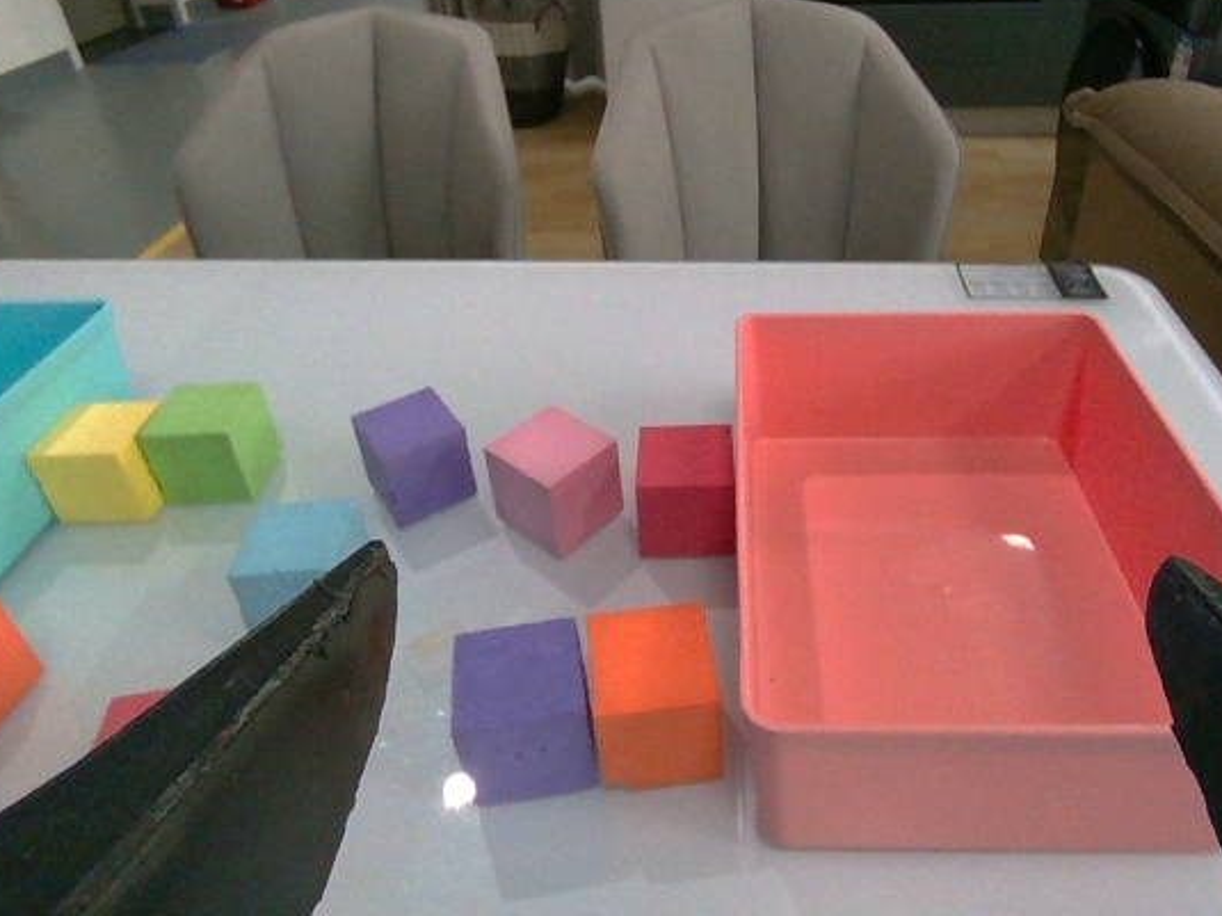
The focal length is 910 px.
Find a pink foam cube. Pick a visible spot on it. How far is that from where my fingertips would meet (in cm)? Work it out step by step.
Where the fingertips would meet: pixel (768, 582), depth ≈ 10.0 cm
Pink foam cube: pixel (551, 469), depth ≈ 55.7 cm
Forward = object depth - fingertip depth = 55.7 - 10.0 = 45.7 cm
Right of the fingertips ≈ -9.7 cm
Down from the fingertips ≈ 3.3 cm
Distance = √(forward² + right² + down²) = √(45.7² + (-9.7)² + 3.3²) = 46.8 cm
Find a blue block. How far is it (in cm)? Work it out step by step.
Pixel: (298, 540)
Opposite edges: (233, 586), (346, 501)
Span in pixels = √((346 - 233)² + (586 - 501)²) = 141 px
Physical span ≈ 7.4 cm
Depth = focal length × physical span / span in pixels = 910 × 7.4 / 141 = 47.8 cm
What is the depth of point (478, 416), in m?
0.713
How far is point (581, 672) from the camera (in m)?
0.431
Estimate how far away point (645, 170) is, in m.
1.112
